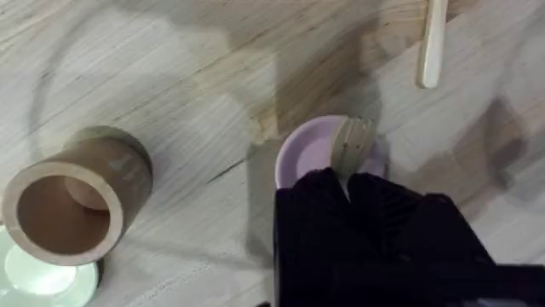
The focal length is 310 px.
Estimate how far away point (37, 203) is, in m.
0.169
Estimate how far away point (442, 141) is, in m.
0.236
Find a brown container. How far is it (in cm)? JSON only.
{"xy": [77, 196], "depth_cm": 20.1}
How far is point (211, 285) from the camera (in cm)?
24.3
